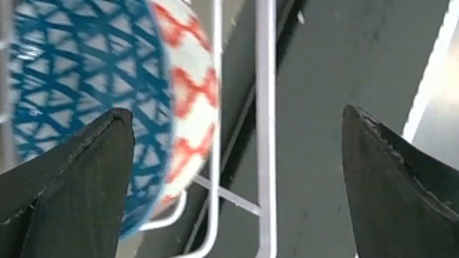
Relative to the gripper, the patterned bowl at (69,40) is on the left.
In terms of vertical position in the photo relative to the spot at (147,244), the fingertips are further up.
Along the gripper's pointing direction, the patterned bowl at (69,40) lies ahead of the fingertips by 74 mm.
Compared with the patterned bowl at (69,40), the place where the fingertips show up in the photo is lower.
